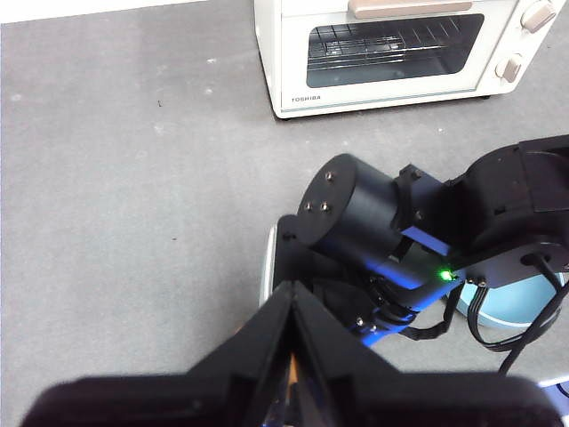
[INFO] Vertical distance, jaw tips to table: 30.3 centimeters
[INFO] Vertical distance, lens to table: 42.2 centimeters
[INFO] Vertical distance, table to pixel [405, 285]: 18.6 centimeters
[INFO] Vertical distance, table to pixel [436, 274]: 19.5 centimeters
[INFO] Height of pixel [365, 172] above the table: 23.6 centimeters
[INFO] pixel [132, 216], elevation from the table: 0.0 centimeters
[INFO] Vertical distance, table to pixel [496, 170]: 25.0 centimeters
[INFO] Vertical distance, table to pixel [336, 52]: 11.8 centimeters
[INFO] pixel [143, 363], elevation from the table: 0.0 centimeters
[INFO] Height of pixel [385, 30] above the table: 14.3 centimeters
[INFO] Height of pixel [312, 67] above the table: 10.1 centimeters
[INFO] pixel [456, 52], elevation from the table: 10.4 centimeters
